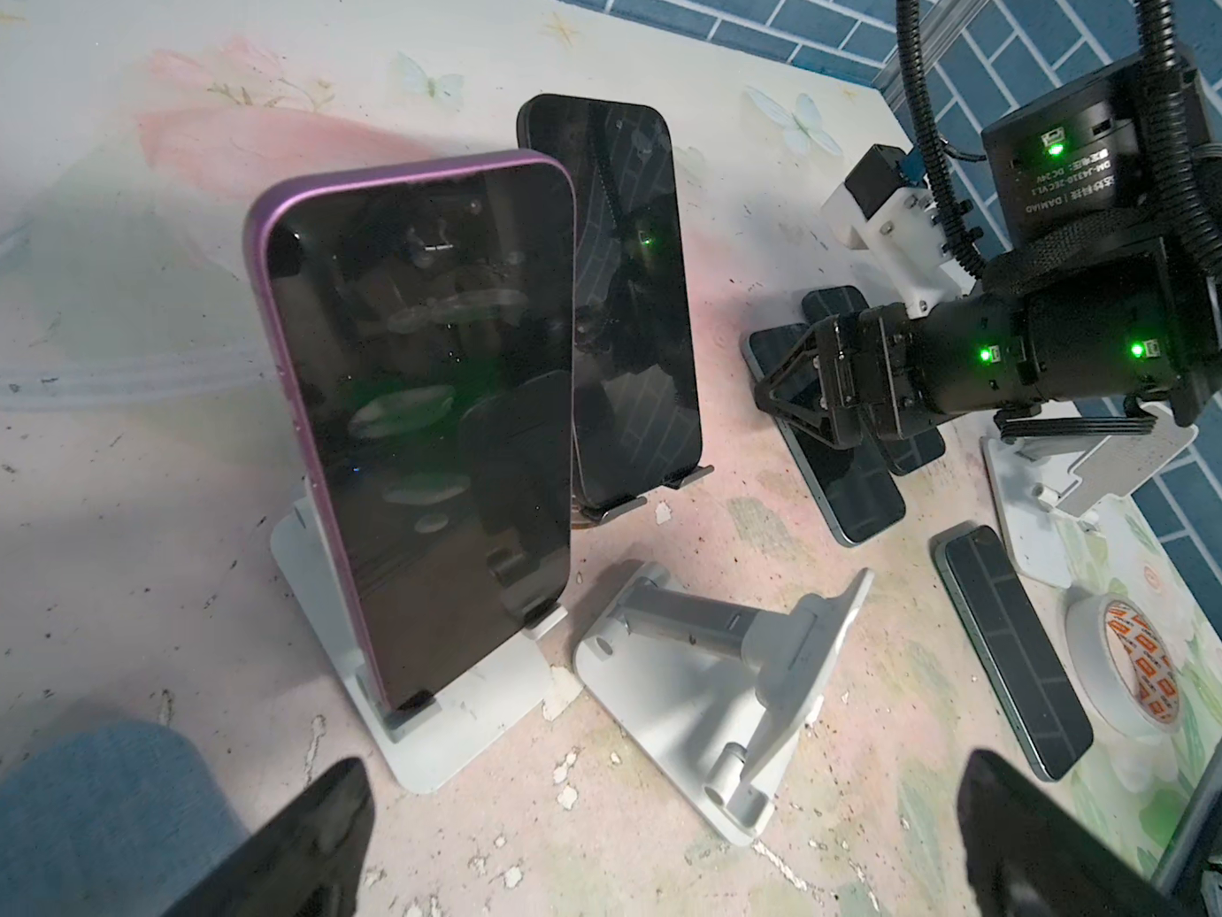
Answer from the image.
<question>Starting your eye at the black phone at column 610, row 140 in the image and moving it to the purple-edged phone at column 410, row 265, does your gaze move left or right?</question>
<answer>left</answer>
<question>With x increasing rightward in the image, would sorting the list [the black phone at column 610, row 140, the purple-edged phone at column 410, row 265] by ascending x leave it unchanged?</question>
<answer>no</answer>
